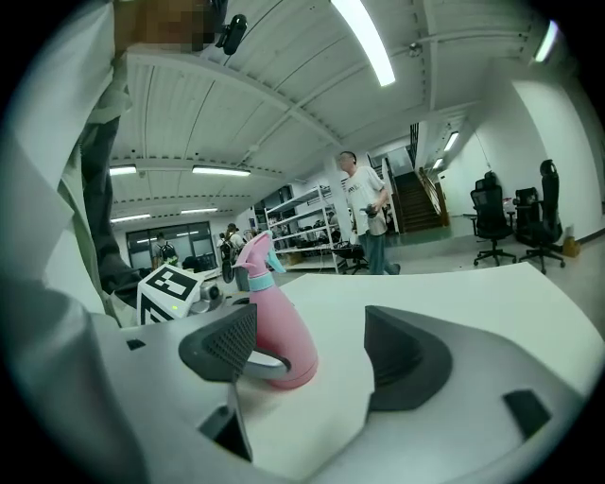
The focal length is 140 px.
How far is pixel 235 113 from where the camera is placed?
152.7cm

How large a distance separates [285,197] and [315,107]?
3120 millimetres

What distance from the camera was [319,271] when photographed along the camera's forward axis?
3.30 m

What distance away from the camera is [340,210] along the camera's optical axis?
3.05 m

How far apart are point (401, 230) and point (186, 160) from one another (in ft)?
18.21

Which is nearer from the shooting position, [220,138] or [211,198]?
[220,138]

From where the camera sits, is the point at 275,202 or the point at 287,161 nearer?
the point at 287,161

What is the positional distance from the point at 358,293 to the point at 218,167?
9.789 ft

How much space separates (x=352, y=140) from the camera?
8.662ft

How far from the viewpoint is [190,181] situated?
269.8 centimetres

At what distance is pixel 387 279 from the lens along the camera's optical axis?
0.41 m

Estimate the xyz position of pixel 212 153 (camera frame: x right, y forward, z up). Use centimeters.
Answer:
(-177.2, 219.4, 161.6)

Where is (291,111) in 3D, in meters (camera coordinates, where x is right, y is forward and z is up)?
(-0.200, 1.634, 1.821)

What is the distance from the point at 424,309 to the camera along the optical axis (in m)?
0.22

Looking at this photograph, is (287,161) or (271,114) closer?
(271,114)

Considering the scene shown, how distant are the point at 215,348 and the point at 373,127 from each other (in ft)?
11.71

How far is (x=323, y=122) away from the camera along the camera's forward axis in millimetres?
2135

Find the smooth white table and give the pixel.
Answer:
(492, 292)
